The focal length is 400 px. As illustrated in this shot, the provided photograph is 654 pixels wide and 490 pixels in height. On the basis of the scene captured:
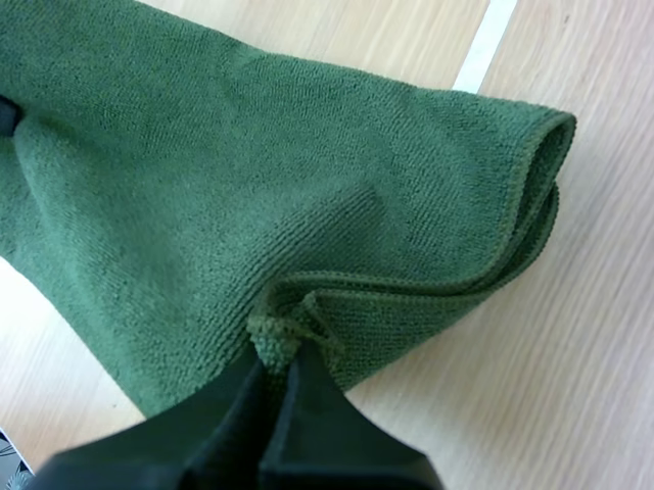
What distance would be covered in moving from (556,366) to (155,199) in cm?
19.3

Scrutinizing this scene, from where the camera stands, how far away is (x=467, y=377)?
162mm

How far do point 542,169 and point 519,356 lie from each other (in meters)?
0.073

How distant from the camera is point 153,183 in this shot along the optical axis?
20.4 centimetres

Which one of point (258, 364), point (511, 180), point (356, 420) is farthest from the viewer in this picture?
point (511, 180)

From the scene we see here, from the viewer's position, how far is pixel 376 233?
15.5 cm

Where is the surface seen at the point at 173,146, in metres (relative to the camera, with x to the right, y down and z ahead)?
(-0.085, -0.055, 0.212)

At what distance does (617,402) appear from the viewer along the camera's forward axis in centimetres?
13.9

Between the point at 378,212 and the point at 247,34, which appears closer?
the point at 378,212

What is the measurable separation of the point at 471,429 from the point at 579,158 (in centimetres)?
11.8

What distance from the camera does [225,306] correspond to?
13.4cm

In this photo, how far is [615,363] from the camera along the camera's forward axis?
5.56 inches

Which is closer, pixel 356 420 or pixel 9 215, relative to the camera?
pixel 356 420

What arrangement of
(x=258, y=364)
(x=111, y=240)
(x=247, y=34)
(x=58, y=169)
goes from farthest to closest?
(x=247, y=34) > (x=58, y=169) > (x=111, y=240) > (x=258, y=364)

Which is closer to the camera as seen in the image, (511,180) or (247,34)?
(511,180)

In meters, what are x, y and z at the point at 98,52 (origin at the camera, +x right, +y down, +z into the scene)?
(-0.131, -0.111, 0.221)

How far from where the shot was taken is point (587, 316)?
148 mm

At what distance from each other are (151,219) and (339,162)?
0.094 meters

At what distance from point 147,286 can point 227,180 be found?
0.063 metres

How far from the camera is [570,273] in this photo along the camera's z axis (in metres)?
0.153

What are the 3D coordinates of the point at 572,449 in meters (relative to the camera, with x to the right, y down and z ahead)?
(0.087, 0.073, 0.142)

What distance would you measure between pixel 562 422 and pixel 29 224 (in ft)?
0.916

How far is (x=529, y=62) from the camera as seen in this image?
174 millimetres
